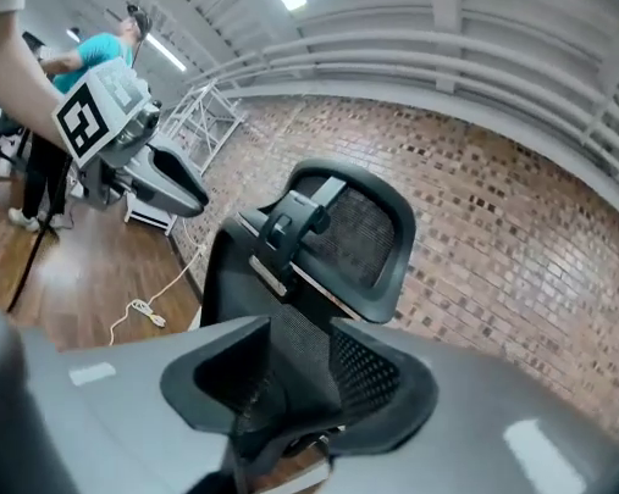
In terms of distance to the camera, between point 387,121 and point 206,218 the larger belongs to point 206,218.
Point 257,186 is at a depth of 5.2 feet.
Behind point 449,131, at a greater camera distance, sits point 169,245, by 3.5 feet.
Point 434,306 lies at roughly 2.8 feet from the camera.
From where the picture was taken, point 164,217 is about 7.2 feet away.
